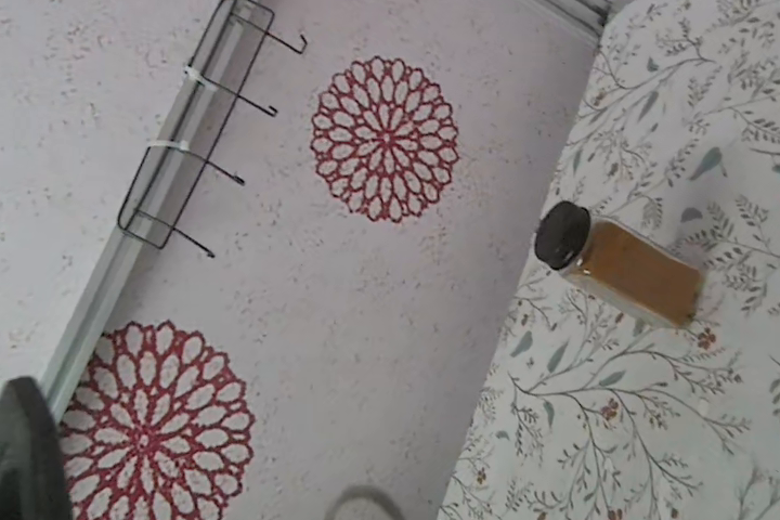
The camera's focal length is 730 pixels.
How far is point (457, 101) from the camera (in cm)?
82.1
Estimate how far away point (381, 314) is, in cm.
76.9
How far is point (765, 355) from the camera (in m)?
0.420
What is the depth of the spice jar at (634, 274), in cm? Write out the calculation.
True size: about 11.6 cm
Edges: (539, 225), (695, 305)
Size in the image = sqrt((695 - 539)^2 + (305 - 225)^2) = 175 px
Depth = focal length * true size / size in the image = 730 * 11.6 / 175 = 48.4 cm
